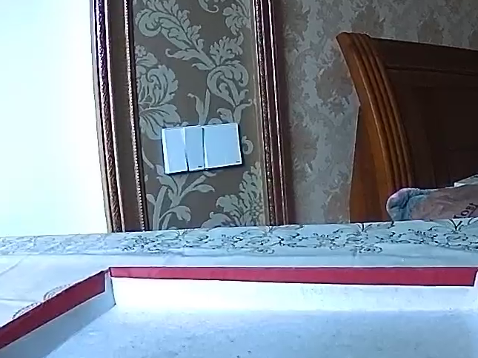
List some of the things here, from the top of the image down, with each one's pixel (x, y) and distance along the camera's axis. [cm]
white light switch: [173, 139], 106.4 cm
white light switch: [194, 140], 109.3 cm
white light switch: [221, 147], 113.1 cm

